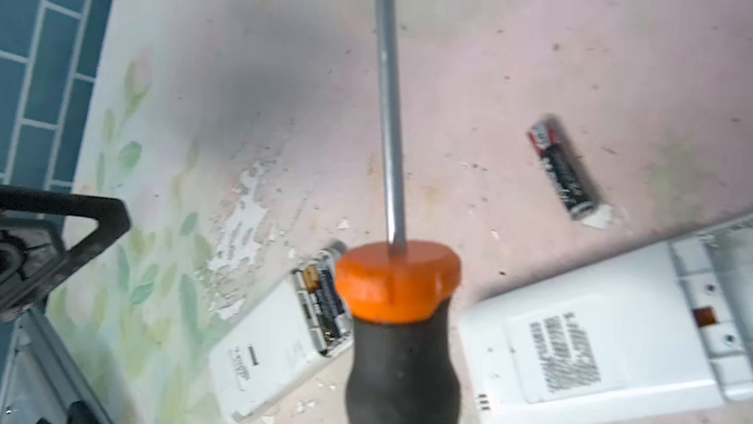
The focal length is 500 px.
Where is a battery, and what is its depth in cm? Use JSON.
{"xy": [543, 133], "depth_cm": 21.5}
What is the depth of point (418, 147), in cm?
26.7
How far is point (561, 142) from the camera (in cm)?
21.9
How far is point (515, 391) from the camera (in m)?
0.204
